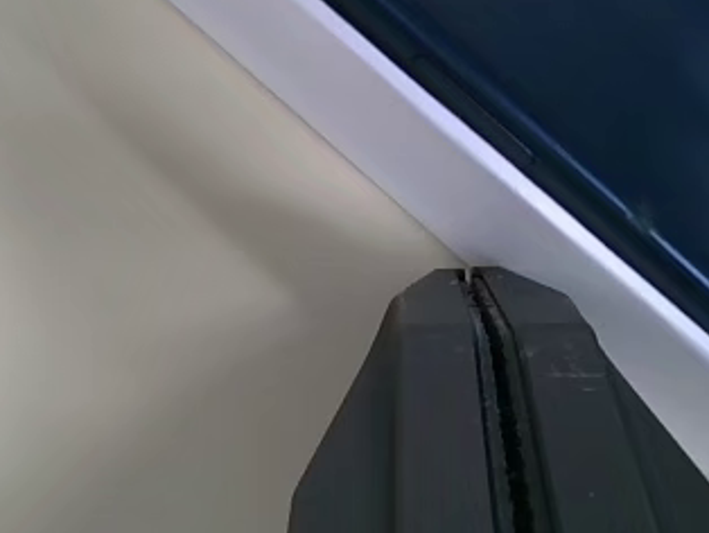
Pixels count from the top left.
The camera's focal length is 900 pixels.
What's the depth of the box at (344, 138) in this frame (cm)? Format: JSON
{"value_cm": 10.1}

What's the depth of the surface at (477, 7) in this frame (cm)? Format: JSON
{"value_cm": 9.0}

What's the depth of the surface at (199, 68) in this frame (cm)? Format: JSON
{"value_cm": 10.3}

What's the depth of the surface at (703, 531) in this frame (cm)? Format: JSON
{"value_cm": 6.2}

